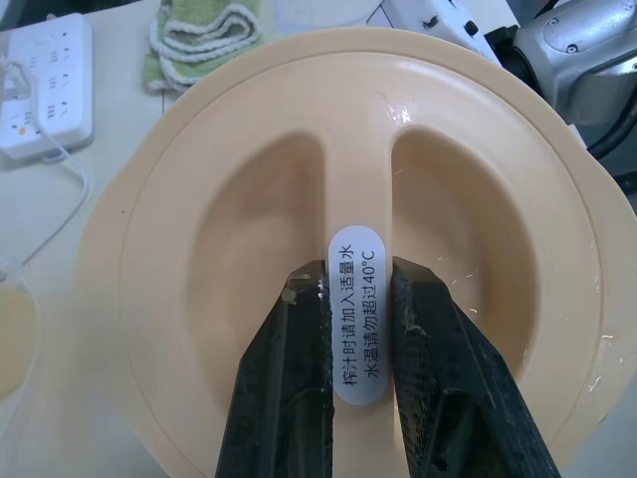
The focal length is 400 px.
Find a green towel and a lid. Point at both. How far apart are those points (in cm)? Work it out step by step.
Green towel: at (197, 35), depth ≈ 42.9 cm
Lid: at (390, 131), depth ≈ 10.0 cm
Gap in the image plane ≈ 25.0 cm
Depth gap = 42.9 - 10.0 = 32.9 cm
Straight-line distance = √(gap in the image plane² + depth gap²) = √(25.0² + 32.9²) = 41.3 cm
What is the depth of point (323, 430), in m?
0.064
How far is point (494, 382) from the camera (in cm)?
6.2
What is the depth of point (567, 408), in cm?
9.4
